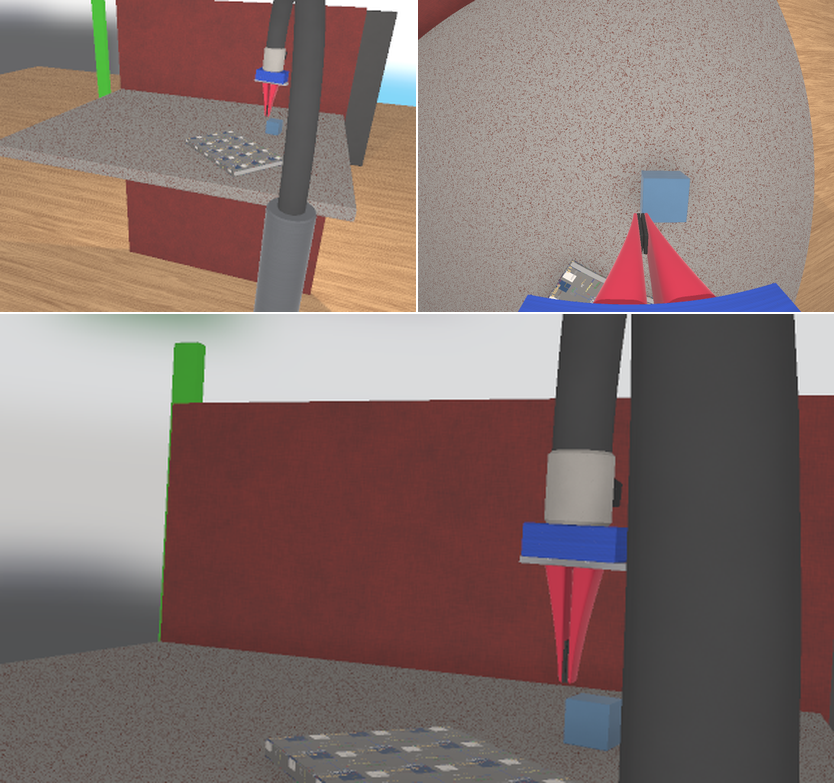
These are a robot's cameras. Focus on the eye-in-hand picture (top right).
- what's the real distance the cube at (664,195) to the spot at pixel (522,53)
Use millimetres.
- Best guess: 207mm.
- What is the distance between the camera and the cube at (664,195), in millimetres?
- The camera is 171mm from the cube at (664,195).
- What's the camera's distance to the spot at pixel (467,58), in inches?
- It's about 8in away.
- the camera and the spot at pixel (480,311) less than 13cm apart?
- No.
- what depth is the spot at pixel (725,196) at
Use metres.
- It's roughly 0.21m from the lens.
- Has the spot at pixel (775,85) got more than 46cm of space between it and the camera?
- No.
